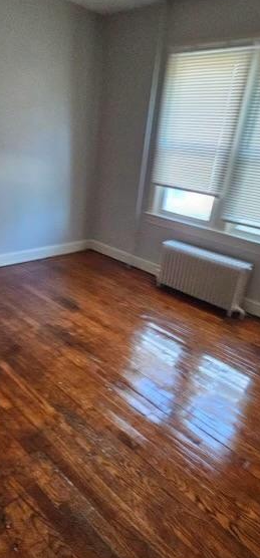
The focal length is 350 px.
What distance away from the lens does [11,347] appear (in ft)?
7.70

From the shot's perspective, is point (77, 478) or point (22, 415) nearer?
point (77, 478)

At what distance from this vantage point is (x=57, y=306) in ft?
9.97

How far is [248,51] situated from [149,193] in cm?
145

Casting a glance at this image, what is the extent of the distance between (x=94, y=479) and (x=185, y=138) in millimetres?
3166

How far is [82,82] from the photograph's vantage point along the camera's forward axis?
4100 millimetres

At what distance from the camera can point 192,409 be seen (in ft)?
6.50

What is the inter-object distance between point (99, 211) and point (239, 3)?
91.3 inches

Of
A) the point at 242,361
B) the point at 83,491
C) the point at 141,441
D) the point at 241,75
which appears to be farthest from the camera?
the point at 241,75

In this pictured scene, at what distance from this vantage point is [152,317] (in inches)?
121

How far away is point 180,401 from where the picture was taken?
2033mm

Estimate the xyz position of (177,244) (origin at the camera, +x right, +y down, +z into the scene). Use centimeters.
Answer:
(47, -33, 366)

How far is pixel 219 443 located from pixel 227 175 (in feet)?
7.84

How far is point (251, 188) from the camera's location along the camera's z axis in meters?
3.21

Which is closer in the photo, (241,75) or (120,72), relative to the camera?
(241,75)

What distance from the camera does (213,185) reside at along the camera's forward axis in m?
3.45

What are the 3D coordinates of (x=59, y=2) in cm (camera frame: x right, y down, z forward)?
(-67, -256, 367)

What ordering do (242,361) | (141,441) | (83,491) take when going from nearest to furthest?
(83,491), (141,441), (242,361)

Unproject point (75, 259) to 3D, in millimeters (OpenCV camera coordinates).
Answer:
(-667, -219, 4356)

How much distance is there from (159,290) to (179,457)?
2.20 metres

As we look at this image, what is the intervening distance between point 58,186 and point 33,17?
4.81ft

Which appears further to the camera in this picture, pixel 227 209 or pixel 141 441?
pixel 227 209

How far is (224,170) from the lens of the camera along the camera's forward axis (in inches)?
132
